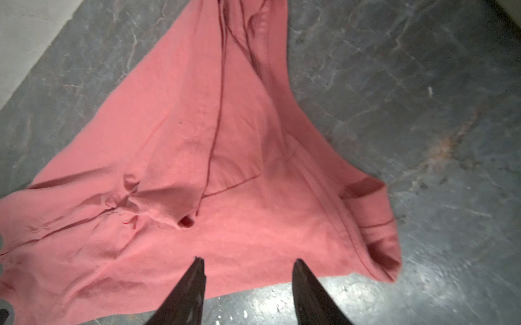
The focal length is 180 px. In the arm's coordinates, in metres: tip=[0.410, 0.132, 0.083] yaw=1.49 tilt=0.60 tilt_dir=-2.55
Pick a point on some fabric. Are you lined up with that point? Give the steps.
Fabric: at (199, 168)
Where the gripper would land if lowered straight down: (276, 227)
Gap right in the image ≈ -0.075 m
Gap up in the image ≈ 0.044 m
Image right, in the arm's axes = (cos(yaw), sin(yaw)) = (cos(1.49), sin(1.49)) = (0.081, 0.997)
Image up, in the arm's axes = (-sin(yaw), cos(yaw)) = (-0.997, 0.081)
Move = gap right · image right + gap up · image up = -0.075 · (0.081, 0.997) + 0.044 · (-0.997, 0.081) = (-0.050, -0.071) m
Goal = tip + move = (0.410, 0.132) + (-0.050, -0.071) = (0.360, 0.061) m
Distance to move = √((-0.050)² + (-0.071)²) = 0.087 m
Lined up (within 0.02 m)? 0.087 ≥ 0.02, so no
